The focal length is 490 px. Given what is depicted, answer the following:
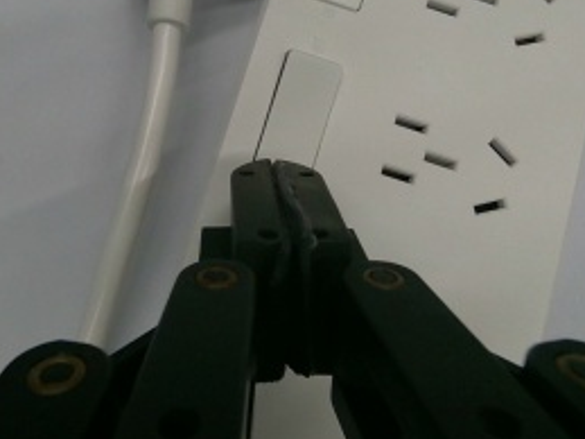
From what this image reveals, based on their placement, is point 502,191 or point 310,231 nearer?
point 310,231

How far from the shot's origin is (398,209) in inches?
4.62

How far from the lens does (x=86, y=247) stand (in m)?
0.128

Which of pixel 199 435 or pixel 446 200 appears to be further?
pixel 446 200

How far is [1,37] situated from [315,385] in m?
0.124

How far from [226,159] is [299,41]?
0.034m

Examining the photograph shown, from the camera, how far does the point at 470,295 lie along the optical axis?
0.389 feet

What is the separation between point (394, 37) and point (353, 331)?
3.09 inches

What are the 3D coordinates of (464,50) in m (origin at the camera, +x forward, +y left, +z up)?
(0.123, -0.042, 0.041)

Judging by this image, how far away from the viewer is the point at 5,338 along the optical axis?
122mm

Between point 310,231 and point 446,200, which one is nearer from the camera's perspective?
point 310,231

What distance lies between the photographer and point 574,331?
0.147m

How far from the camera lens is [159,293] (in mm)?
130

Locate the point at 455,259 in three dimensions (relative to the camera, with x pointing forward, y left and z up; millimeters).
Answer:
(119, -37, -9)

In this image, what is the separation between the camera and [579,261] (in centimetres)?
14.8

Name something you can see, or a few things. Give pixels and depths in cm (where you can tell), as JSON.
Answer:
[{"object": "switch", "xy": [303, 107], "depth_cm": 11.5}, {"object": "cable", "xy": [145, 155]}]

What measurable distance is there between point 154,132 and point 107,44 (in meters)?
0.040

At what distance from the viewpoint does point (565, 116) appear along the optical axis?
0.126 meters
